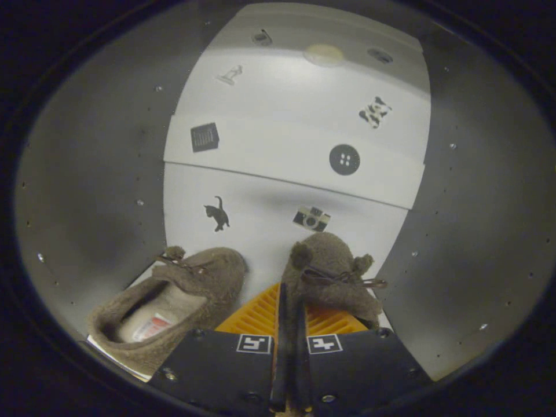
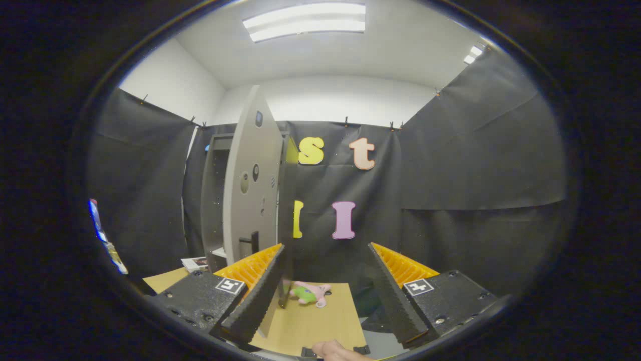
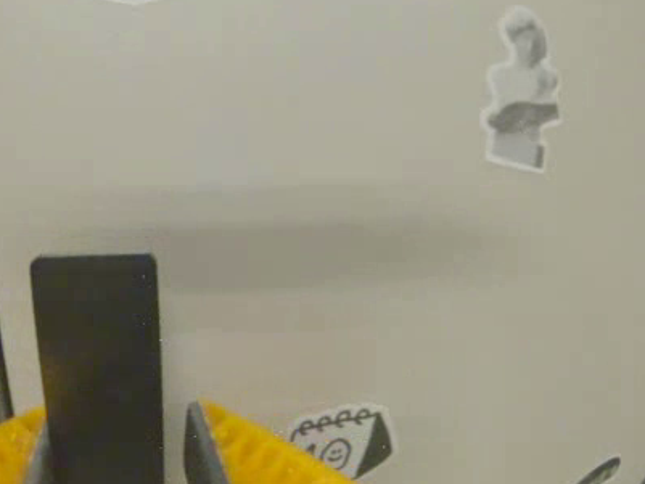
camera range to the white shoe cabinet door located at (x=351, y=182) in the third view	6.0 inches
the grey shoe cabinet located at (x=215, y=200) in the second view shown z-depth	25.3 inches
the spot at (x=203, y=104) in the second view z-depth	53.7 inches
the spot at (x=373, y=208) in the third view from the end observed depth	8.2 inches
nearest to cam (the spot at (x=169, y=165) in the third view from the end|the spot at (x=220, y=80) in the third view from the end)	the spot at (x=220, y=80) in the third view from the end
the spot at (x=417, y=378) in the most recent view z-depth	7.1 inches
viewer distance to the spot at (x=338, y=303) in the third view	6.2 inches
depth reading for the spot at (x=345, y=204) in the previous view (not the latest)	40.0 inches
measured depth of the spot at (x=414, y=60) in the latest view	6.2 inches
